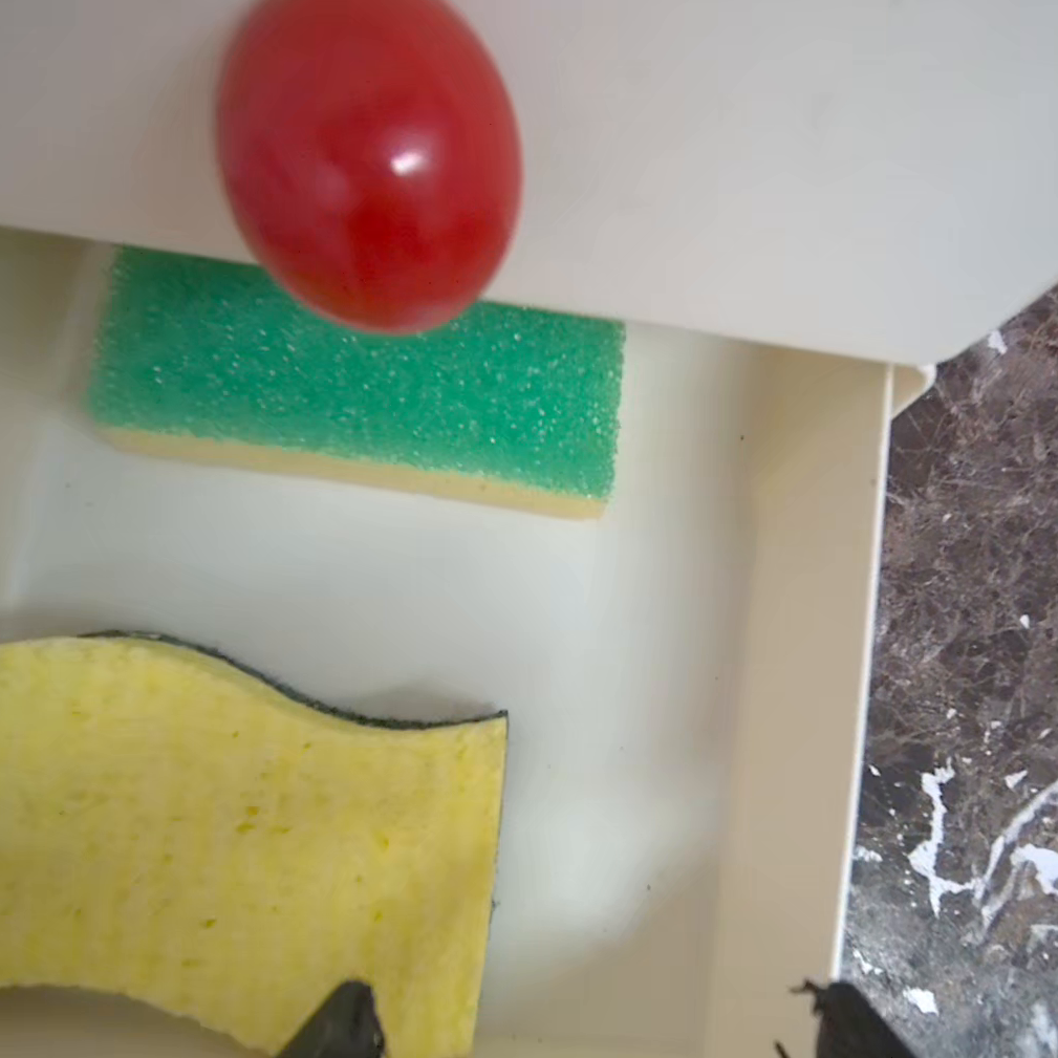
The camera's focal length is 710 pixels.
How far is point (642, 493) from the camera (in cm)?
19.5
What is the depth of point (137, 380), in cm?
15.3
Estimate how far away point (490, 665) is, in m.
0.183
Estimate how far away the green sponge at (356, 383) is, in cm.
15.5
